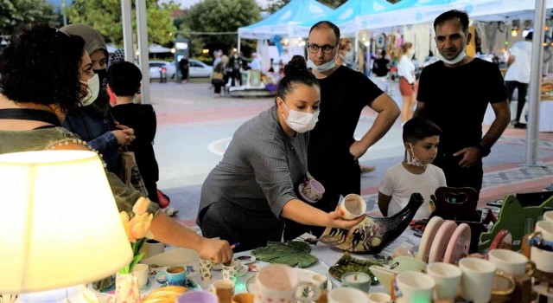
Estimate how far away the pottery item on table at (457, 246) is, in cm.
145.3
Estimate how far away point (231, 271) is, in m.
1.610
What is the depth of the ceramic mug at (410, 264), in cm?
146.4
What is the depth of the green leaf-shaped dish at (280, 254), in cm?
187.4
